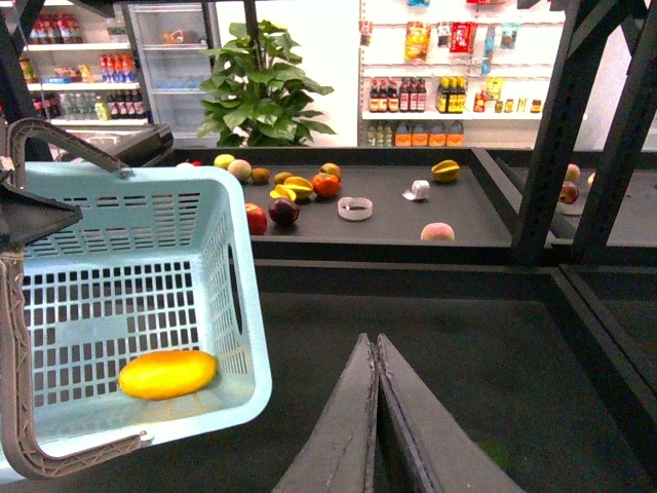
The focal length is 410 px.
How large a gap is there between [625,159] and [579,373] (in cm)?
41.0

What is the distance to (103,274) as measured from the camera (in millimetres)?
589

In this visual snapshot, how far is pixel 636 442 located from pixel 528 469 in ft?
0.51

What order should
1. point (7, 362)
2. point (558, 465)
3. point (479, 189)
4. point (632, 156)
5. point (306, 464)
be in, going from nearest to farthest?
point (306, 464), point (7, 362), point (558, 465), point (632, 156), point (479, 189)

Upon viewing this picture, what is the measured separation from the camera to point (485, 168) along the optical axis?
1338mm

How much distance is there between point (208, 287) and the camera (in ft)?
1.95

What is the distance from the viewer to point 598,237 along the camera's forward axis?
84.2cm

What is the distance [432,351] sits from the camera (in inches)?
28.21

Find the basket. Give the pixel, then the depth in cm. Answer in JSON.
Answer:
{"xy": [241, 338], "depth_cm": 46.0}

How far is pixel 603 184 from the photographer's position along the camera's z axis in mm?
789

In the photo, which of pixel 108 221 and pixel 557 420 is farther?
pixel 557 420

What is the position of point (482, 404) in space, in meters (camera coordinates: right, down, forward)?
(0.235, 0.233, 0.620)

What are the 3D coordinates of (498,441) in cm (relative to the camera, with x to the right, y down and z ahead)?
(23.7, 26.5, 56.7)

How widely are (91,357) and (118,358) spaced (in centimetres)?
3.3

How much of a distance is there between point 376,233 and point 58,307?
75.2 centimetres

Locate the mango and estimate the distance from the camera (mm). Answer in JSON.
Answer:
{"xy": [167, 373], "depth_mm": 523}

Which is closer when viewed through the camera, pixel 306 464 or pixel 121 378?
pixel 306 464

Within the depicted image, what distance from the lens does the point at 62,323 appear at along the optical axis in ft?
1.80

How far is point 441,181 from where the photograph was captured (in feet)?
4.64
